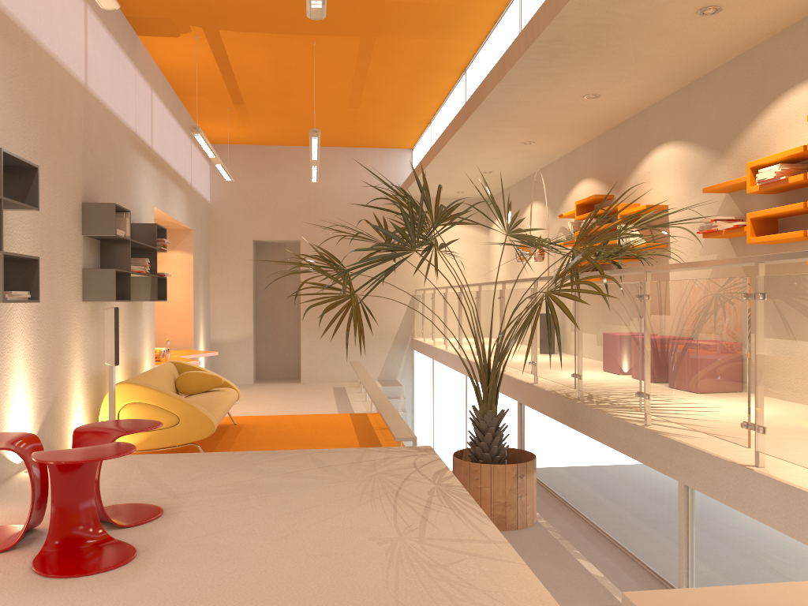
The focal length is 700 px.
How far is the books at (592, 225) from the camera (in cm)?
781.3
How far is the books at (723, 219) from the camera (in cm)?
539.9
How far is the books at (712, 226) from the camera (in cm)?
541.5
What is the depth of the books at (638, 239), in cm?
678.1
